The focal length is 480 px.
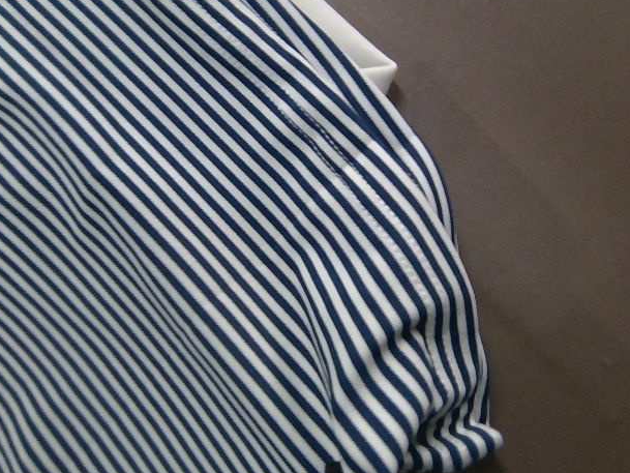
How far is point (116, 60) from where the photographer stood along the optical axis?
205 millimetres

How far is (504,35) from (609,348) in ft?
0.424

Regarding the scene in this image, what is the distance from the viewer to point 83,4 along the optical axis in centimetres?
20.9

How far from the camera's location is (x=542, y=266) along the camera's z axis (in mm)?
187

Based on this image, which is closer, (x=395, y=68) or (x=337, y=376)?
(x=337, y=376)

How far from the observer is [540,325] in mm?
186

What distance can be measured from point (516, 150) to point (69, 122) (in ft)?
0.603

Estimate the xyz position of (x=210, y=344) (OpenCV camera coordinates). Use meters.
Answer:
(-0.040, 0.041, 0.185)

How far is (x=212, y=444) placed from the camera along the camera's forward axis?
0.193 metres

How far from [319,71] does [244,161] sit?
0.047 metres

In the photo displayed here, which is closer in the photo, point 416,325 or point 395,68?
point 416,325

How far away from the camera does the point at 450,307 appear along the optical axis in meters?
0.177

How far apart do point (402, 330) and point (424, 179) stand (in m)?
0.058

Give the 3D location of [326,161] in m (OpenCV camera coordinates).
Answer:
(0.004, -0.029, 0.186)

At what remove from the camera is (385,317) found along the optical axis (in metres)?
0.171

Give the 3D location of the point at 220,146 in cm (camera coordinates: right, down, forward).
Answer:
(-3.8, -3.7, 19.6)

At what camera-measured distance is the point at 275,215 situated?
0.623 feet

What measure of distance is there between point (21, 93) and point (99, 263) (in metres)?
0.081

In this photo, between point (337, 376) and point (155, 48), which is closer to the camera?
point (337, 376)

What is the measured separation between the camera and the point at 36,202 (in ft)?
0.691

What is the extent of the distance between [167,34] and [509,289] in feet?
0.577
